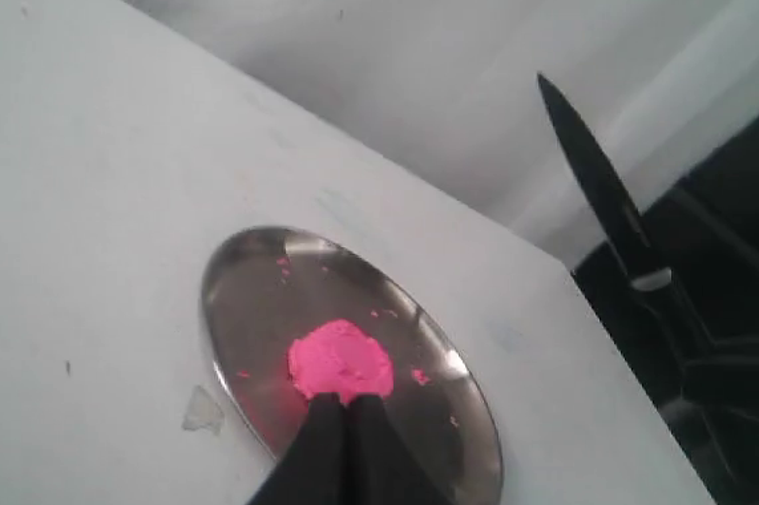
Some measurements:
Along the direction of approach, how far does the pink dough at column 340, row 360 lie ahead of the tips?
25.3 centimeters
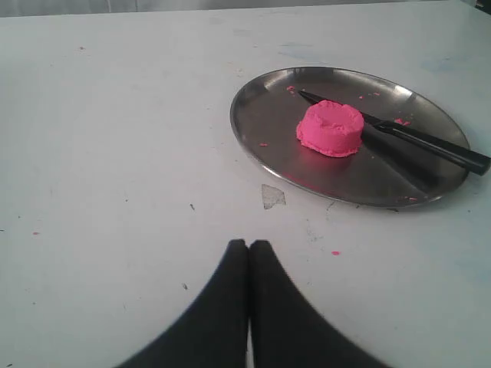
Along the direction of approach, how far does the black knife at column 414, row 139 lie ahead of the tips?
27.0 centimeters
